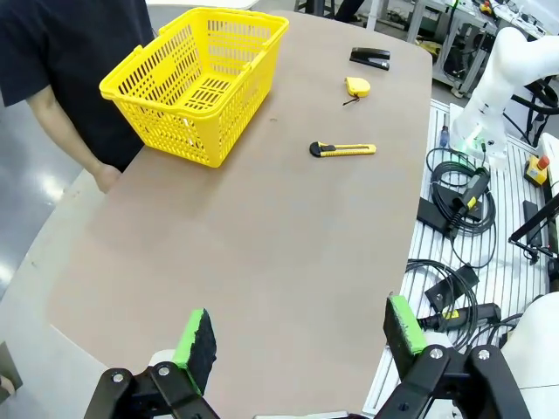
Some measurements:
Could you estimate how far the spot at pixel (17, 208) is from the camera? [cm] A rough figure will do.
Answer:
161 centimeters
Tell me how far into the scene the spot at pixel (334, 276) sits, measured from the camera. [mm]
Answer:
525 millimeters
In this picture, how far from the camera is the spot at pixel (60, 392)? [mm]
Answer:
1063 millimeters
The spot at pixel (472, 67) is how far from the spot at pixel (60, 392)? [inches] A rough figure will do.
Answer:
131 inches
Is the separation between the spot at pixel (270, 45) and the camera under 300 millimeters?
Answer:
nope
